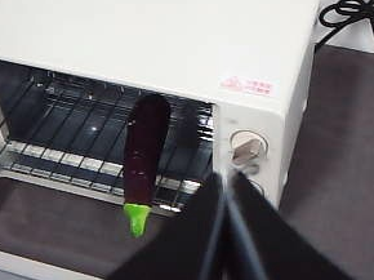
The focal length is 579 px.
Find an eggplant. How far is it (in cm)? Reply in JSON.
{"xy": [146, 140], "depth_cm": 61.4}
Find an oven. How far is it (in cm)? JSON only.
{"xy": [155, 12], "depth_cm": 64.1}
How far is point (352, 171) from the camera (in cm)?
74.0
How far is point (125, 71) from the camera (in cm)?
56.4
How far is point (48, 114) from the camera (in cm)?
75.4
